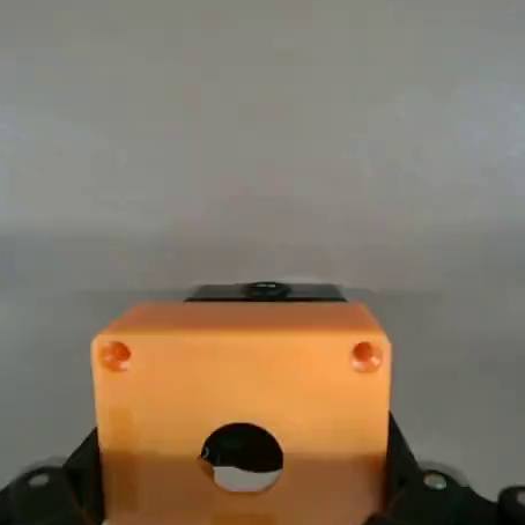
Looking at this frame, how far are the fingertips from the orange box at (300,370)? Close to 52 mm.
